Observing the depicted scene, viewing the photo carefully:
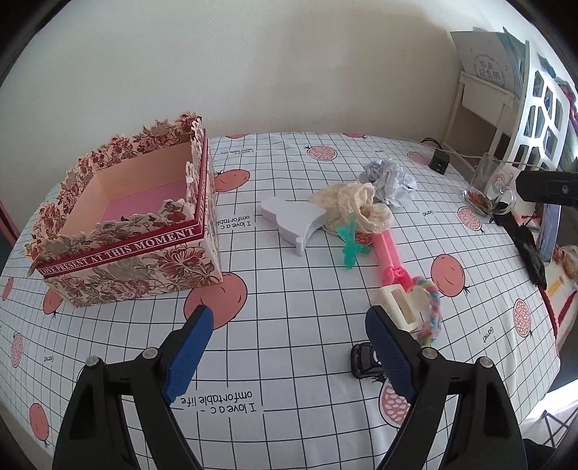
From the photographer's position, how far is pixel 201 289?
0.737 feet

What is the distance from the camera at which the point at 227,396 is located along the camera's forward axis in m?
0.16

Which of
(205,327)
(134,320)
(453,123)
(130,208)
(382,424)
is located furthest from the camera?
(453,123)

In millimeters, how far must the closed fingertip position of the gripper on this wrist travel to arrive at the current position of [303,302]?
92

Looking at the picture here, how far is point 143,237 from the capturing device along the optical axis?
153mm

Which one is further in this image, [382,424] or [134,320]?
[134,320]

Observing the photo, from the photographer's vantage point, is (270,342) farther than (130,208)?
No

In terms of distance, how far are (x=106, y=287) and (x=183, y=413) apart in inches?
5.98

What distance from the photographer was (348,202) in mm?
239

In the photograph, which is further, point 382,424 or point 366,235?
point 366,235

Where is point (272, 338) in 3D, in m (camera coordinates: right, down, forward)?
(-0.014, 0.083, 0.195)

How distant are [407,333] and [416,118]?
70.4 cm

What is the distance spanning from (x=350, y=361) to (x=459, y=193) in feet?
1.42

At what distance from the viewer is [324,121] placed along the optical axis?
1.740 ft

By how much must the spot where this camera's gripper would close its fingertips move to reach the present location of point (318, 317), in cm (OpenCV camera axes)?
(3.1, 3.3, 7.8)

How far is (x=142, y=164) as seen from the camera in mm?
302

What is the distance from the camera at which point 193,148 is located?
0.20m

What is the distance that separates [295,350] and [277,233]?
0.14 m

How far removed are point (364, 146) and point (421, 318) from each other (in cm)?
42.0

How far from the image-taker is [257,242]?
26.8cm

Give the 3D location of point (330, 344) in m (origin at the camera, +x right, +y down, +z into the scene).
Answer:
(0.040, 0.090, 0.191)

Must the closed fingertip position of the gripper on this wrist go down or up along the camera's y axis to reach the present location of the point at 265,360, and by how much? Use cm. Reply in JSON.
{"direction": "down", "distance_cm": 6.6}

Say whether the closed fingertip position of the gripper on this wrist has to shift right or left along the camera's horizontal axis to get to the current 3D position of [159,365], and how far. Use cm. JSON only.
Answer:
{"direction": "left", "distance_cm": 4.7}

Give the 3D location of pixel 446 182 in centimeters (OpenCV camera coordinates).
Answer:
(36.2, -15.2, 39.5)

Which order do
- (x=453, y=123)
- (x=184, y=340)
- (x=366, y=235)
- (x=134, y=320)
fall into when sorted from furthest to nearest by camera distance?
(x=453, y=123) > (x=366, y=235) > (x=134, y=320) > (x=184, y=340)

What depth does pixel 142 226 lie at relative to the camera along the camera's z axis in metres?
0.14

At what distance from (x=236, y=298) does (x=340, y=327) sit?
0.11 metres
